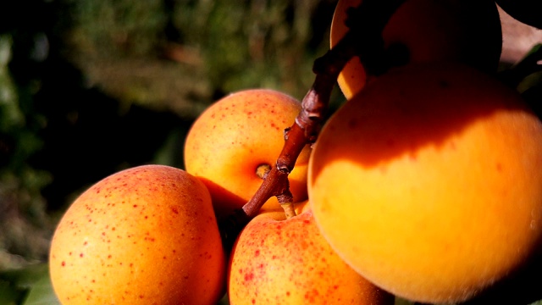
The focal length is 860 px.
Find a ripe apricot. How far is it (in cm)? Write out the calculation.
Location: (242, 146)
Endpoints: (210, 191), (284, 94)
Apparent span = sqrt((284 - 210)^2 + (191 - 94)^2) = 122 px
Real span ≈ 4.3 cm
Depth = focal length * real span / apparent span = 860 * 4.3 / 122 = 30.3 cm
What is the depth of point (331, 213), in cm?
22.3
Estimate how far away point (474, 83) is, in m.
0.22
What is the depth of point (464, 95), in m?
0.22
